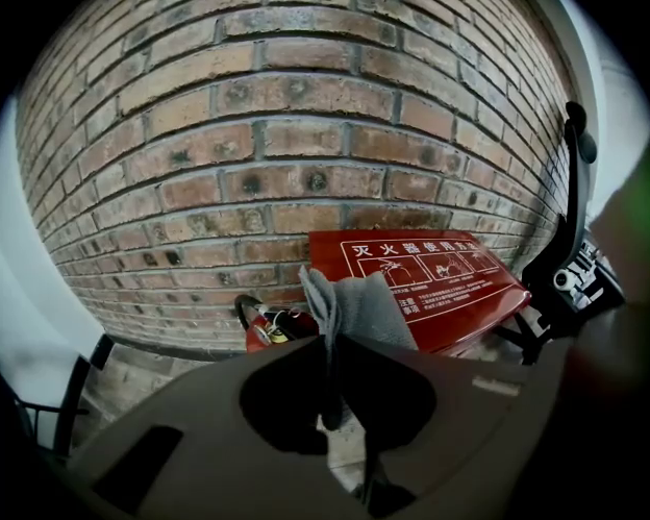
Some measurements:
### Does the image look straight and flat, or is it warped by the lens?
Warped, like a fisheye view

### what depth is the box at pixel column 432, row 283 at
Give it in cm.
16.1

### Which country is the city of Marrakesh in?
Morocco

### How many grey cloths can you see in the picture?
One

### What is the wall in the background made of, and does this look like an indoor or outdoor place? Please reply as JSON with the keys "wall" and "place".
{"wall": "brick", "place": "indoor"}

